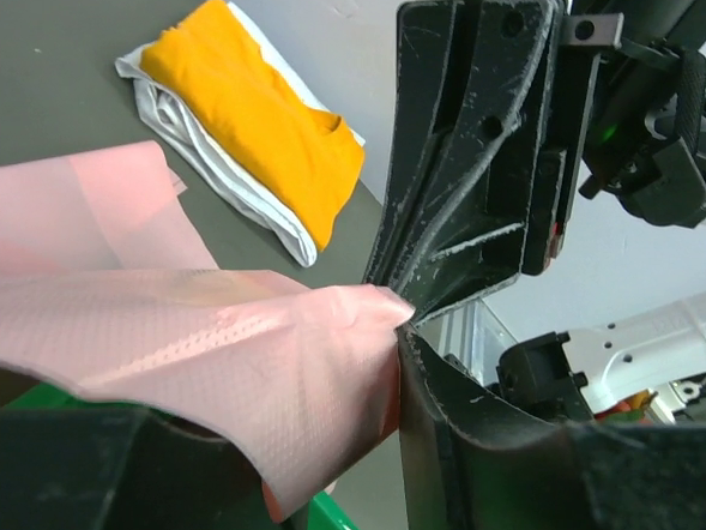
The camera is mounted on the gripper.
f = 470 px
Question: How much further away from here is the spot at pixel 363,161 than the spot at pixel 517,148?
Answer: 46.7 cm

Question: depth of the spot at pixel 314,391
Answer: 10.4 cm

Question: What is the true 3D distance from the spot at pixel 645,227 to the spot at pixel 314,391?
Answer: 72.5 cm

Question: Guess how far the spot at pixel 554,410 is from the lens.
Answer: 41.6 cm

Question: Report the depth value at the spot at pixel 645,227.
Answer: 67.8 cm

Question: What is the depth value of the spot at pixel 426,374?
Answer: 9.8 cm

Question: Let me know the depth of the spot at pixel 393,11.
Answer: 60.0 cm

